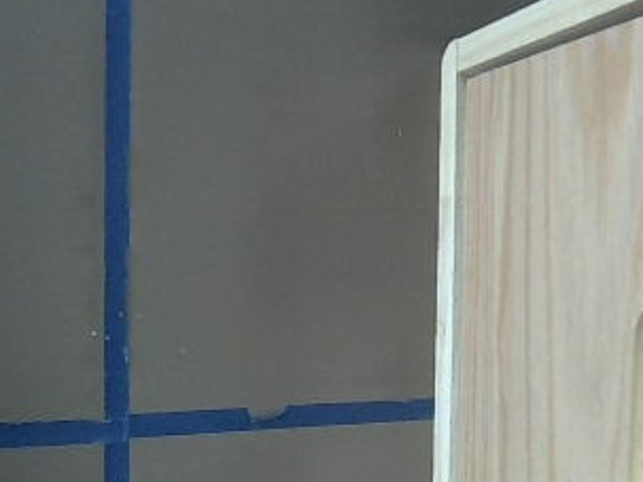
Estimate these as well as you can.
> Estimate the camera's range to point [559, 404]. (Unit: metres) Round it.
About 0.34 m.
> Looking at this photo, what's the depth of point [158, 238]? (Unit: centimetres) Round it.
Estimated at 40 cm.
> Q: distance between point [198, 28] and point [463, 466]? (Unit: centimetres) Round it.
Best guess: 21 cm.
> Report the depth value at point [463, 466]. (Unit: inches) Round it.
Looks like 16 in.
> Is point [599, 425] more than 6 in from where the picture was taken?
Yes.
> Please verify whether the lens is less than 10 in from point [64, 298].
No.
